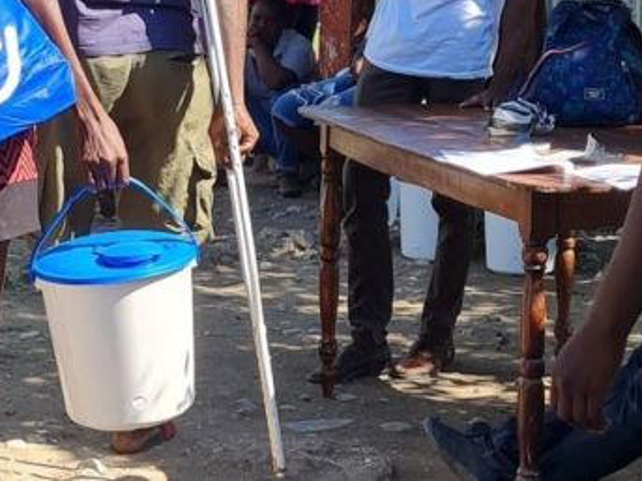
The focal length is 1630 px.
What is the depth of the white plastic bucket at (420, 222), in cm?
740.6
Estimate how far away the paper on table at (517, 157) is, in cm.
423.0
